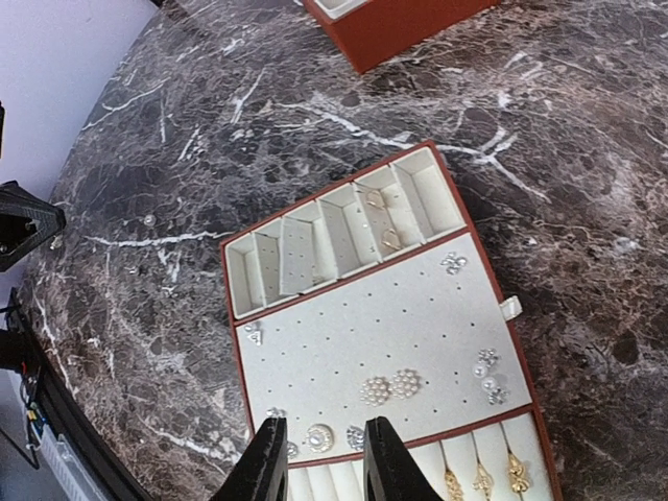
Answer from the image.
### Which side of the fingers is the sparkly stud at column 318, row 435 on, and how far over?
0.3 cm to the left

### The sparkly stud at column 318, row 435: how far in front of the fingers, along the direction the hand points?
roughly 4.9 cm

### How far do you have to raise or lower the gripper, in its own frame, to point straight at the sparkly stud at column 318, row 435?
7.1 cm down

